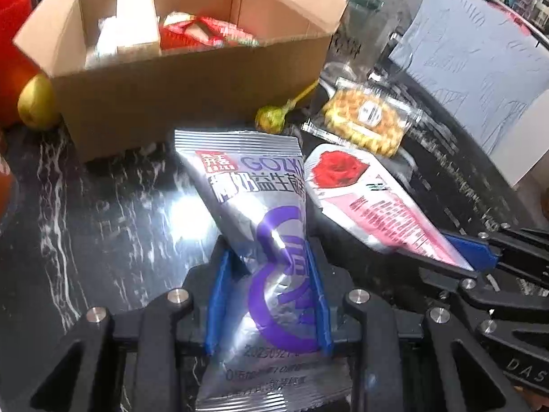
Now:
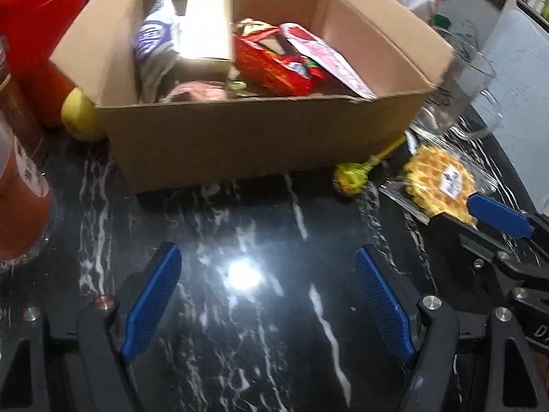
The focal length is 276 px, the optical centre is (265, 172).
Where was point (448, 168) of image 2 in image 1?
[365, 103]
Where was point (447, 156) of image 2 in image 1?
[365, 95]
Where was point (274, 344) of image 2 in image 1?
hidden
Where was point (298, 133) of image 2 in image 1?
[213, 81]
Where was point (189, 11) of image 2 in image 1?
[119, 8]
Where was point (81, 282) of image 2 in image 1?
[42, 245]
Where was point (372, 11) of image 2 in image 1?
out of view
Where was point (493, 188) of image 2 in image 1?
[423, 124]
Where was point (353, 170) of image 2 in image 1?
[271, 111]
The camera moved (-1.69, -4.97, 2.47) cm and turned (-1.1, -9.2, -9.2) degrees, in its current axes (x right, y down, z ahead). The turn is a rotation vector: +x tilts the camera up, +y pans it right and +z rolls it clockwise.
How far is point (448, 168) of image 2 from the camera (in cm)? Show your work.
In image 1: (365, 103)
Lens distortion: too large to triangulate
Depth ≈ 21.4 cm
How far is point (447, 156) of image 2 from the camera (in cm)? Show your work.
In image 1: (365, 95)
Lens distortion: too large to triangulate
Depth ≈ 22.3 cm
